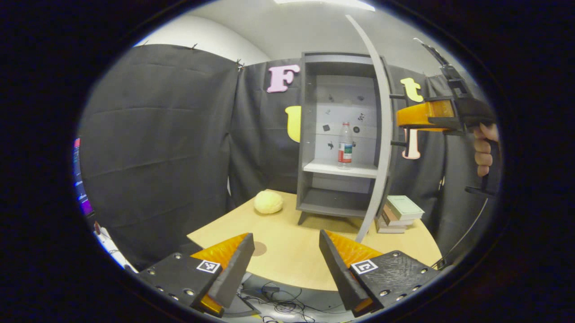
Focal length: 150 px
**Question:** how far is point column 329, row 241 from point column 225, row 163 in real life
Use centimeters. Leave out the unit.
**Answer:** 119.7

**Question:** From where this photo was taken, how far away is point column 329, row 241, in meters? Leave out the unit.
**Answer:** 0.117

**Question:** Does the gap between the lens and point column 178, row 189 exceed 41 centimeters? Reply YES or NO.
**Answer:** YES

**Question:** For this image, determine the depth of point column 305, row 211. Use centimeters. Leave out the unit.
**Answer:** 63.8

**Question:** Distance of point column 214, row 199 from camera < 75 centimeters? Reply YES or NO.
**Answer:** NO

